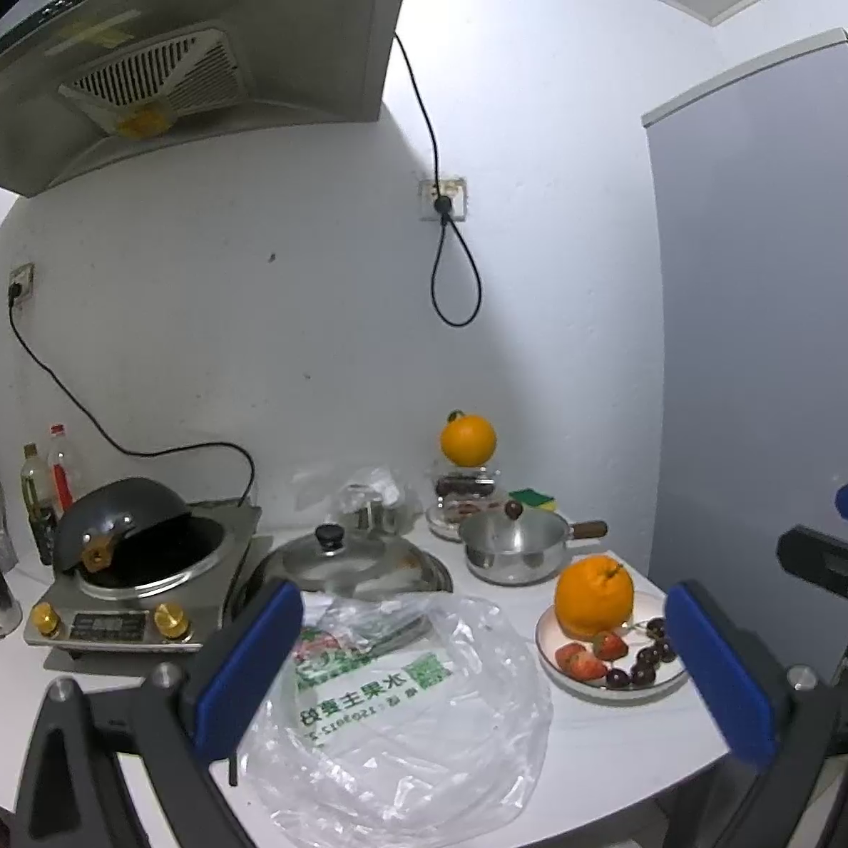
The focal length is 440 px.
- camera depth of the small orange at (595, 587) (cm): 44
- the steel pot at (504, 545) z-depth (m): 0.65
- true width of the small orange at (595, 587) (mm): 93
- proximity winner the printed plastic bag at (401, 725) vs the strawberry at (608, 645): printed plastic bag
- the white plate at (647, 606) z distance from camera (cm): 51
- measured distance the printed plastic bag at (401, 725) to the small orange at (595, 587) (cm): 25
